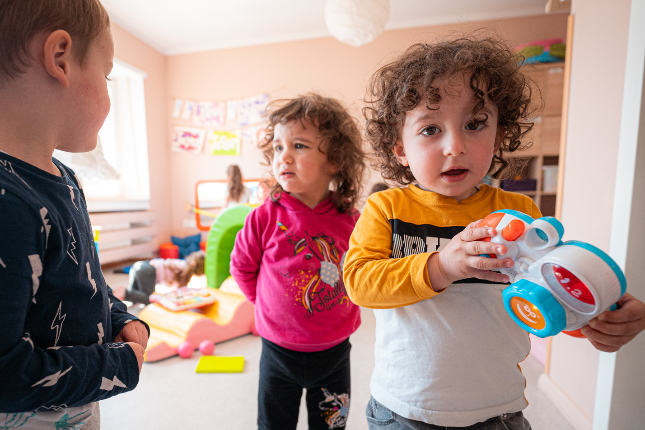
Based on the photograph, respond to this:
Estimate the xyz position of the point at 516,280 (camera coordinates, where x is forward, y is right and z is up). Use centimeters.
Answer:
(53, 24, -8)

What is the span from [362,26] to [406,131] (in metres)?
2.17

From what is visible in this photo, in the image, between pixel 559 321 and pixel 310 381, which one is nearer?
pixel 559 321

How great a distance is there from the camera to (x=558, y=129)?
3.61 meters

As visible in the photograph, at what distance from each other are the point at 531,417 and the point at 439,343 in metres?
1.14

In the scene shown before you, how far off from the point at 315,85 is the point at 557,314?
4.24m

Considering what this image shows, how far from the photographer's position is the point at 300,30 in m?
4.48

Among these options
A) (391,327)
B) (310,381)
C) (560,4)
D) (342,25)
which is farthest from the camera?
(342,25)

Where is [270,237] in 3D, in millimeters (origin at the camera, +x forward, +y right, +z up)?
(1032, -127, -57)

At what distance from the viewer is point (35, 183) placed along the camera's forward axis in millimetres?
528

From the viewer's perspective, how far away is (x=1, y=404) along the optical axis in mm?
433

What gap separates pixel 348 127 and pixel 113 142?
13.6 feet

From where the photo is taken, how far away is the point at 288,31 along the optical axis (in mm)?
4496

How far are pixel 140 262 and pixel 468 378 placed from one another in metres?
2.57

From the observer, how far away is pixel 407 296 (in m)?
0.60

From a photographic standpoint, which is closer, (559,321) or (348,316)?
(559,321)

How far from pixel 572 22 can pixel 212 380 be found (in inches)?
77.7

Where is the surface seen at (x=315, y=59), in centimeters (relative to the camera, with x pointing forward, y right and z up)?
(453, -8, 160)

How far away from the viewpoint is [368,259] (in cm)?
67

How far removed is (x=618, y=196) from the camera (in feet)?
3.96

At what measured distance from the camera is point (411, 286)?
1.94 feet

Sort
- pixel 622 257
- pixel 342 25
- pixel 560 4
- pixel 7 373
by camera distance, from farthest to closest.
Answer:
pixel 342 25
pixel 560 4
pixel 622 257
pixel 7 373
